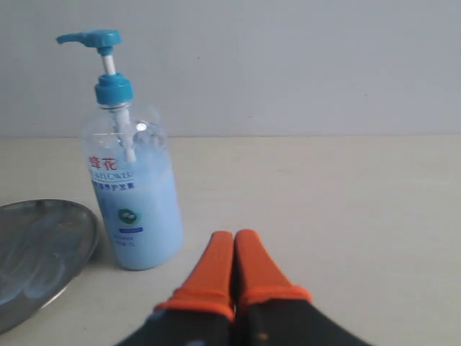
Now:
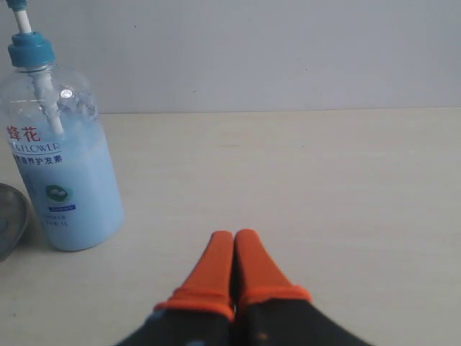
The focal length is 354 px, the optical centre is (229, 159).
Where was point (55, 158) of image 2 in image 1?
[128, 185]
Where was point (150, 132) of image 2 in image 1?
[207, 158]
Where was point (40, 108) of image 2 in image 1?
[118, 140]
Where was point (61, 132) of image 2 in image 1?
[135, 161]
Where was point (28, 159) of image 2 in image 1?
[105, 185]
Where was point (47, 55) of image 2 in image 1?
[127, 93]
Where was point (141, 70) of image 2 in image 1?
[201, 99]
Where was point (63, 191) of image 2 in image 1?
[132, 214]
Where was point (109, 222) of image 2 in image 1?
[171, 245]
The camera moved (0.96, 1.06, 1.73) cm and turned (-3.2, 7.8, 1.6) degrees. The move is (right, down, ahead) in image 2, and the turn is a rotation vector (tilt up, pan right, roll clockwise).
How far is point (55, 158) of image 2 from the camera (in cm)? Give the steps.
Match in image 1: (128, 185)
Lens distortion: small
Corrected for the turn = (128, 185) rotated by (3.2, -7.8, -1.6) degrees = (74, 170)
Shift in x = 74 − 55 = 19 px
Pixels from centre = 74 − 229 = -155 px
Depth = (focal length × move right − pixels from centre × move ahead) / shift = (354 × 0.96 − (-155) × 1.73) / 19 = (339.84 − (-268.15)) / 19 = 607.99 / 19 = 32.0 cm
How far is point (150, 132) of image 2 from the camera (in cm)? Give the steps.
Match in image 1: (207, 158)
Lens distortion: small
Corrected for the turn = (207, 158) rotated by (3.2, -7.8, -1.6) degrees = (158, 139)
Shift in x = 158 − 150 = 8 px, too small to triangulate
Depth ≈ 63.0 cm
